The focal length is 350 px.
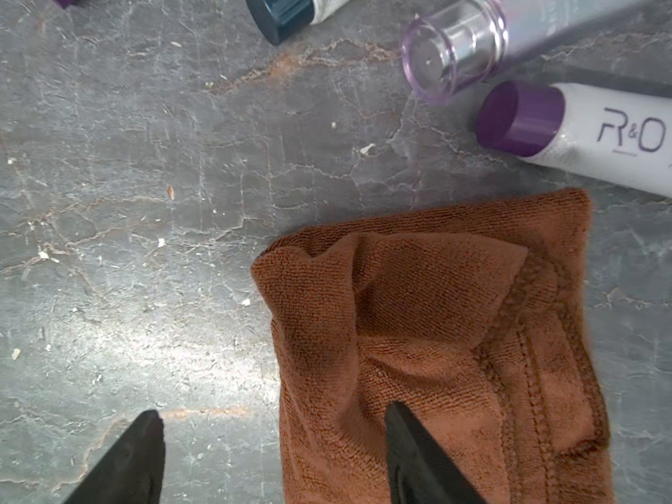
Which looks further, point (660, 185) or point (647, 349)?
point (647, 349)

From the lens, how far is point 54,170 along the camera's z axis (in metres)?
0.157

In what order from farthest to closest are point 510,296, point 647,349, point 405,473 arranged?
point 647,349, point 510,296, point 405,473

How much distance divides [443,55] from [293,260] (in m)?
0.098

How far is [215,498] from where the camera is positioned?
18.7 centimetres

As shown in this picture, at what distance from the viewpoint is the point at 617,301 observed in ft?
0.677

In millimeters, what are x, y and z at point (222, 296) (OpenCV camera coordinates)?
(-60, 22, 177)

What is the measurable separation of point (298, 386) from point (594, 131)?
15.1 centimetres

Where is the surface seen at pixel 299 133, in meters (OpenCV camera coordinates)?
(-0.019, -0.055, 0.174)

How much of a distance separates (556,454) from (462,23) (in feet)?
0.603

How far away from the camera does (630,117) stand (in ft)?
0.537

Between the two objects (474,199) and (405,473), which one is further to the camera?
(474,199)

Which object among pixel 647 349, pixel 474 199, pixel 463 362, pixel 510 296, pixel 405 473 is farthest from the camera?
pixel 647 349

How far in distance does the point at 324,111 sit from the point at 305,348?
4.21 inches

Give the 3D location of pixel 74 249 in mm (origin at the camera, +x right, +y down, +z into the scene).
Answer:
(-138, -1, 163)

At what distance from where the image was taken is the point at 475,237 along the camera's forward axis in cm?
15.2

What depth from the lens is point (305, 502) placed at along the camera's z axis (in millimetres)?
158

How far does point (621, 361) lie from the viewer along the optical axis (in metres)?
0.210

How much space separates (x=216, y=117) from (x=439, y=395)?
6.22 inches

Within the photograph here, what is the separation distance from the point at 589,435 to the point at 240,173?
0.647 ft

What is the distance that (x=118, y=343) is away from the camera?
0.171m

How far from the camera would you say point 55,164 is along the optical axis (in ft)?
0.514
